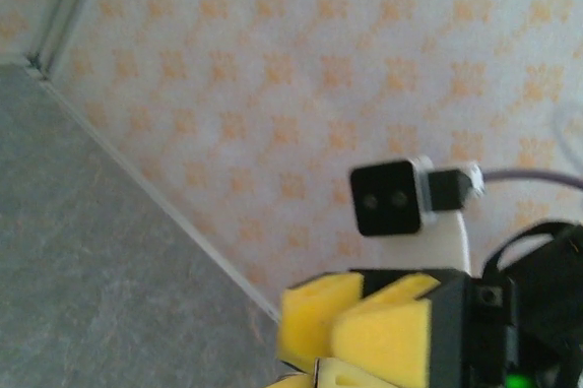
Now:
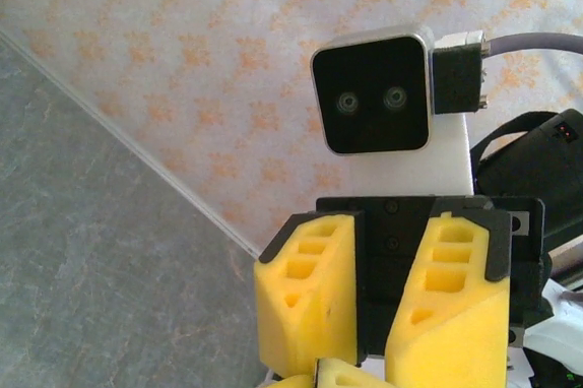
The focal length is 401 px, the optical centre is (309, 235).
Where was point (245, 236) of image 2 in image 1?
[267, 298]
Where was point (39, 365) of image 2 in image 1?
out of view
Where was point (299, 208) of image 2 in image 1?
[320, 271]
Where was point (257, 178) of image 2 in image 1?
[282, 242]
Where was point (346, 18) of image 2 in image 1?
[372, 103]
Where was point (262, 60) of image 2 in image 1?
[293, 136]
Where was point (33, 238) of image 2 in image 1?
[71, 292]
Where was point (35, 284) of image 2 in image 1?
[68, 337]
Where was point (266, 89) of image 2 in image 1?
[295, 162]
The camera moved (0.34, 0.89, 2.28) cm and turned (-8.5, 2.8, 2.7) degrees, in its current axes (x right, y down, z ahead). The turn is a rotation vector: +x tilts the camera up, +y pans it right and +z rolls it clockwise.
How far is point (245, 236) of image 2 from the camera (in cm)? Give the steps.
In image 1: (267, 298)
Lens distortion: small
Without the rotation = (267, 298) rotated by (8.5, -2.8, -2.7) degrees = (249, 241)
Disparity in y = 241 − 236 = 5 px, too small to triangulate
Estimated depth ≈ 72.8 cm
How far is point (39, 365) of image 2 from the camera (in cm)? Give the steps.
In image 1: out of view, so can't triangulate
Estimated depth ≈ 38.4 cm
